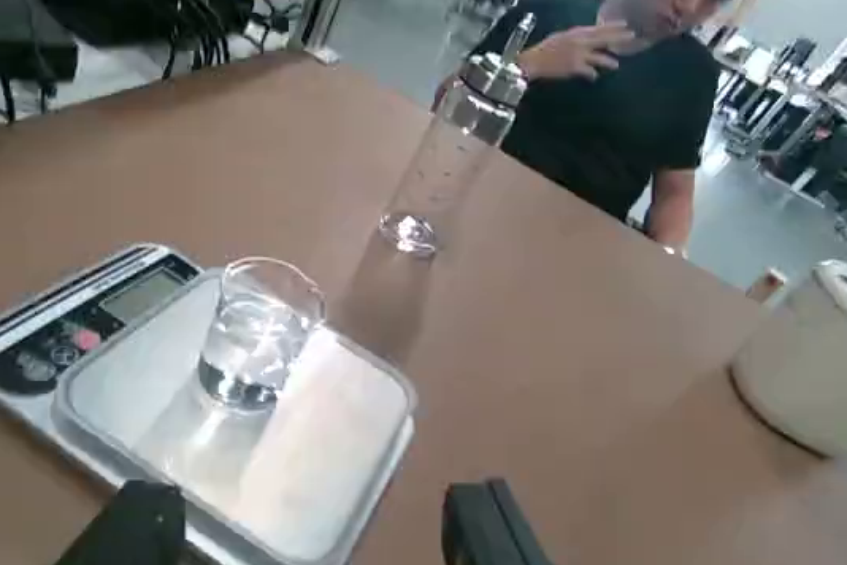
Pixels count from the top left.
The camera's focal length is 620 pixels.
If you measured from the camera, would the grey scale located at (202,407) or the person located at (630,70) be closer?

The nearer one is the grey scale.

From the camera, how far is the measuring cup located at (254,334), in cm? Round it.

Estimated at 28 cm.

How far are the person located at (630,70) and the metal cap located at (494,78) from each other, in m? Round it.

It's about 0.87 m.

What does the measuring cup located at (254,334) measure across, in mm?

It's about 43 mm across.

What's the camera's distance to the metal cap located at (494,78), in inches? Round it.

About 18 in from the camera.

